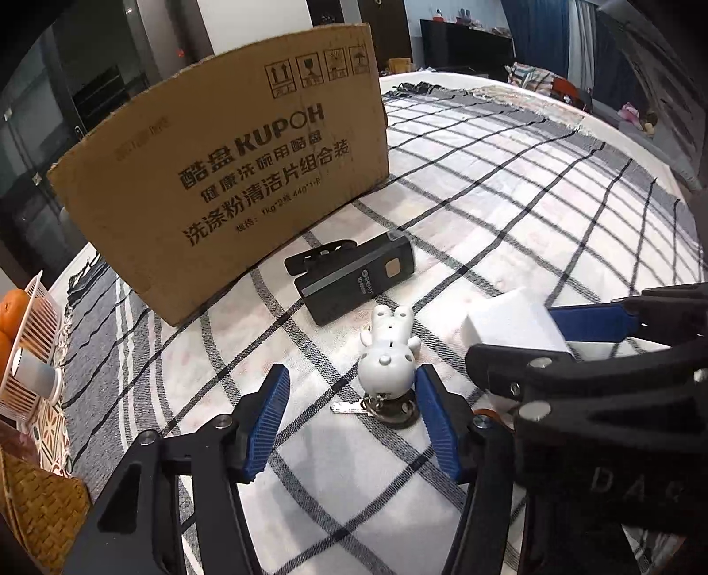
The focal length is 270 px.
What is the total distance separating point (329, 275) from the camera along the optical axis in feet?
0.476

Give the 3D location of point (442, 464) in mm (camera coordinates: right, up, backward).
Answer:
(30, -53, -73)

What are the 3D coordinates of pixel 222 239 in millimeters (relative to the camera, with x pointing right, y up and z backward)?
(-85, 40, -163)

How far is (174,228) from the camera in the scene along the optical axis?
13.4 cm

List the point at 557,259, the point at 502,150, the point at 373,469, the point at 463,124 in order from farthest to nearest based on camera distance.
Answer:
1. the point at 463,124
2. the point at 502,150
3. the point at 557,259
4. the point at 373,469

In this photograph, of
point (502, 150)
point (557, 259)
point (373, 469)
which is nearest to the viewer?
point (373, 469)

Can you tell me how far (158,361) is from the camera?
0.163 meters

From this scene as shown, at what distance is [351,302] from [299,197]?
0.291 ft

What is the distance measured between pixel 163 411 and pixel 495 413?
197 mm

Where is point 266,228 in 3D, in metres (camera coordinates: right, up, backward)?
(-0.060, 0.051, -0.182)

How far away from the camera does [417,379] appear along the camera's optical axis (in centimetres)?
11.2

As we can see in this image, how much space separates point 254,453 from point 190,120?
15.6 cm

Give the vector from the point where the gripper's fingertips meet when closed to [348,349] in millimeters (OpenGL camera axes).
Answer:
(-1, 8, -17)

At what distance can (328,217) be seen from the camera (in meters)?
0.218

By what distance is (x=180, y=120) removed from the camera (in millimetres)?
98

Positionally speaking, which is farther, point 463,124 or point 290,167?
point 463,124

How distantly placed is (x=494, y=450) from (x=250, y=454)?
2.77 inches

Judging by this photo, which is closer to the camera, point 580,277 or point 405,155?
point 580,277

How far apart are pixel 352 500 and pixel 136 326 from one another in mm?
222

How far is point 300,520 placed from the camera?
9.7cm

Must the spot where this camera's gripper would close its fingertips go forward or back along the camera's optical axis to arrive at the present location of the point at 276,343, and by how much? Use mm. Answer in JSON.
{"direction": "forward", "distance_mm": 27}

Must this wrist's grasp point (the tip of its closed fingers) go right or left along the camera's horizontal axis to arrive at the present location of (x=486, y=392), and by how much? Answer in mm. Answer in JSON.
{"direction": "right", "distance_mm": 68}

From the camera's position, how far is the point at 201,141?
114 mm

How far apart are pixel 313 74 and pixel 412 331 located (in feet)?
0.562

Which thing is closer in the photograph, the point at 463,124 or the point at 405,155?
the point at 405,155

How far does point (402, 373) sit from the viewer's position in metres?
0.108

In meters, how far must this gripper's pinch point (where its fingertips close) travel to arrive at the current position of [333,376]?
0.014
